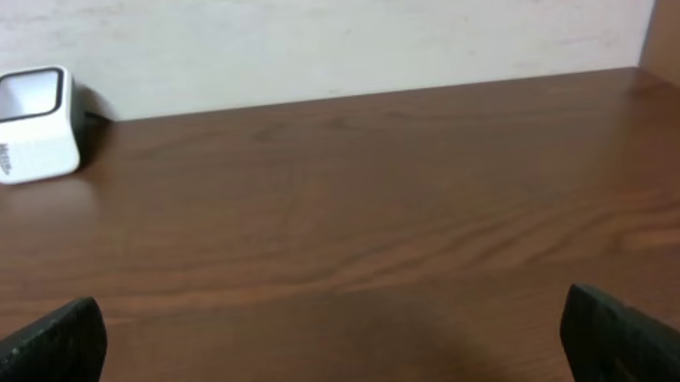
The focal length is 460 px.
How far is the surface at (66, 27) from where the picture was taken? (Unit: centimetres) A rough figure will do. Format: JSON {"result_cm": 51}
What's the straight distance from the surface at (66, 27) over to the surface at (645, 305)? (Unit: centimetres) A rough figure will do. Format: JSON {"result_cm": 61}
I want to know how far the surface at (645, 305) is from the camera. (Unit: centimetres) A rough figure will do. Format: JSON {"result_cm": 30}
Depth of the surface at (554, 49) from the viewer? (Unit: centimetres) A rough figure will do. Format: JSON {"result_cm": 60}
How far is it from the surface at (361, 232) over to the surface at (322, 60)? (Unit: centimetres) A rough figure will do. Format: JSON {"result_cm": 29}
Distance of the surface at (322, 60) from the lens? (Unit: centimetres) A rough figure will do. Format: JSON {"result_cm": 57}
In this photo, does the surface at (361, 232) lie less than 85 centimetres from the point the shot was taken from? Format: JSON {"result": true}
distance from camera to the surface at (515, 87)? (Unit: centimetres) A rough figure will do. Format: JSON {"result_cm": 59}
